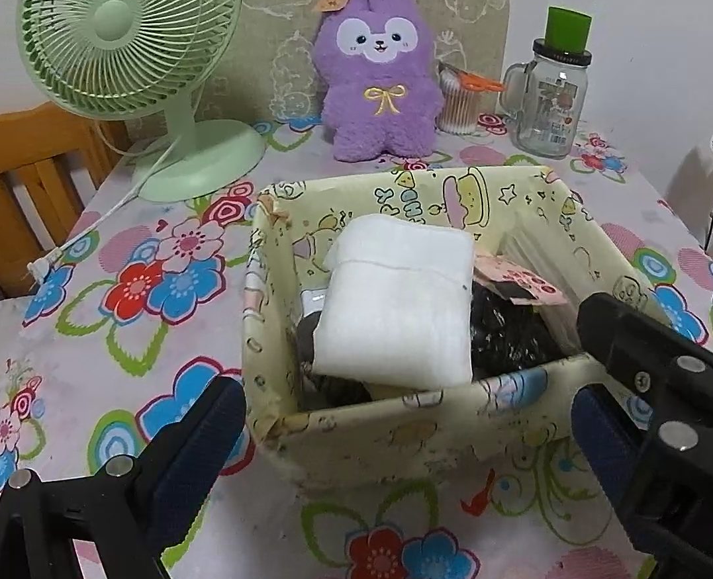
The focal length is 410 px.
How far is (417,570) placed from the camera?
0.174 meters

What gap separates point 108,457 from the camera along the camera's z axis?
0.217 metres

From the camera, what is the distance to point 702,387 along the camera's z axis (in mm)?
55

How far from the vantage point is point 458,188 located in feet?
0.815

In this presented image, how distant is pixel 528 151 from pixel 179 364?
0.444m

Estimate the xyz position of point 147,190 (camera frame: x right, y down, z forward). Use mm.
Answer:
(-239, -106, 408)

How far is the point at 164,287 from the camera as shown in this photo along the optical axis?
319 mm

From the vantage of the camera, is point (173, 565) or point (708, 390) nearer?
point (708, 390)

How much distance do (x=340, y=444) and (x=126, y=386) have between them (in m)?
0.196

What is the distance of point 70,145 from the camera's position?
47.6cm

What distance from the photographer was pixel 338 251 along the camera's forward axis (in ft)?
0.677

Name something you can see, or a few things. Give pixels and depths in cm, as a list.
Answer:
- purple plush bunny (377, 82): 38.9 cm
- pink packet (524, 280): 21.8 cm
- black crinkled bag (506, 333): 21.0 cm
- floral tablecloth (401, 564): 17.7 cm
- green desk fan (136, 28): 23.8 cm
- folded white towel (397, 302): 18.4 cm

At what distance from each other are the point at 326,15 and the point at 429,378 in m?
0.426

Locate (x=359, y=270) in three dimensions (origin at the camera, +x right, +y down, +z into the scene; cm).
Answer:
(0.1, -0.9, 19.5)

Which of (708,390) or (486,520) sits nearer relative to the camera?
(708,390)

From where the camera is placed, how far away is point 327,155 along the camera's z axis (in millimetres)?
455

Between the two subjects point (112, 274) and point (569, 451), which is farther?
point (112, 274)

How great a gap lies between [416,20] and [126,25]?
0.317 meters
